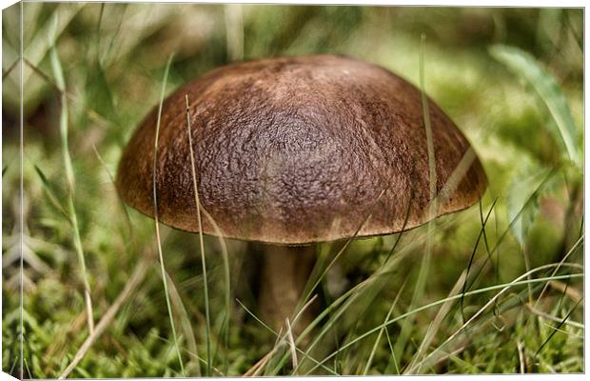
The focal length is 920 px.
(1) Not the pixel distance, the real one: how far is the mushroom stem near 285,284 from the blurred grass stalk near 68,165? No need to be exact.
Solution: About 3 inches
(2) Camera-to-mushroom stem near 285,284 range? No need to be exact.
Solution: About 11 inches
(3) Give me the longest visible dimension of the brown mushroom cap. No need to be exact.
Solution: About 3 inches
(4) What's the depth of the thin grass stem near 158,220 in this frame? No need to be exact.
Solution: About 9 inches
